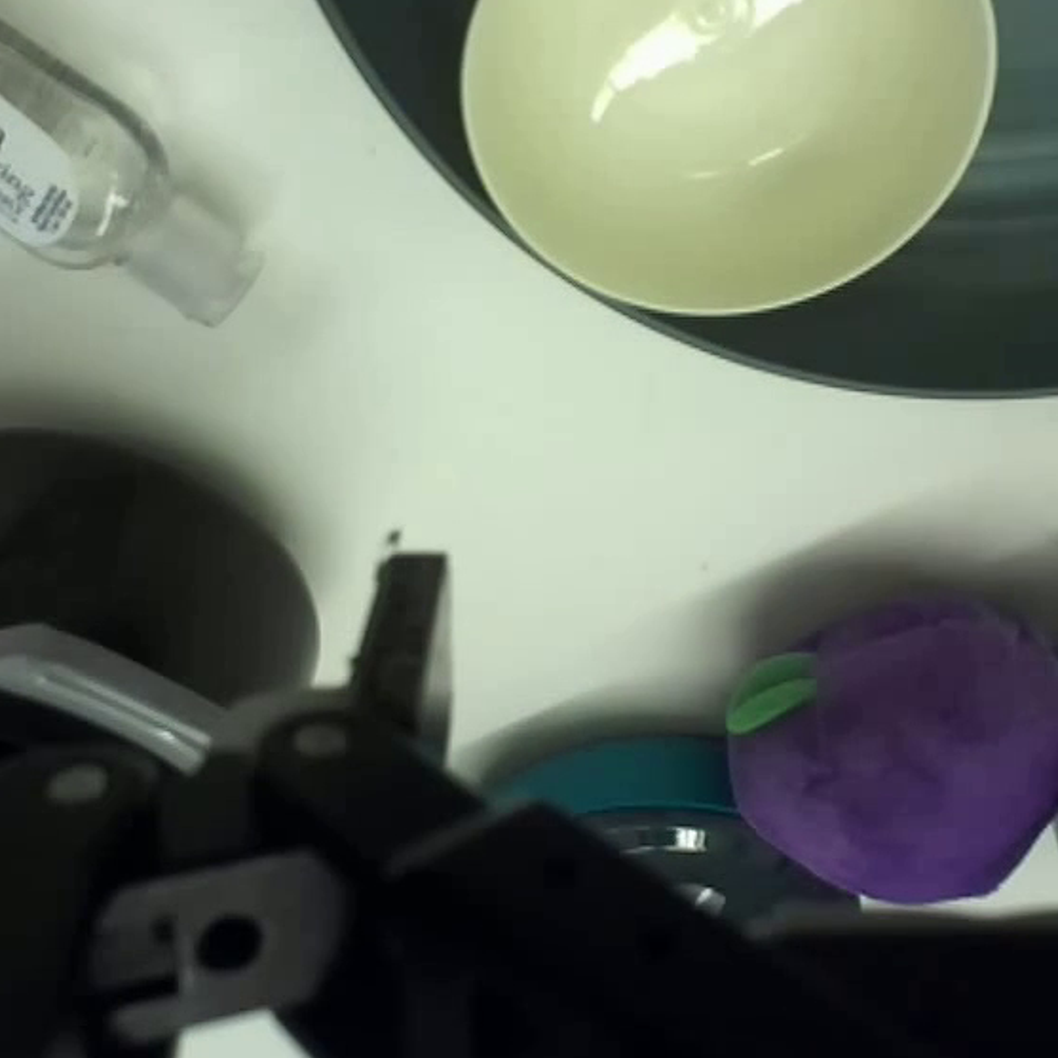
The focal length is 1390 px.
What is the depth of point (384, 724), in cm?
12.1
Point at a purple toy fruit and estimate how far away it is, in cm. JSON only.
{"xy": [914, 751], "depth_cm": 32.8}
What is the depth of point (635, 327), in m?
0.303
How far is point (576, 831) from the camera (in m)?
0.097
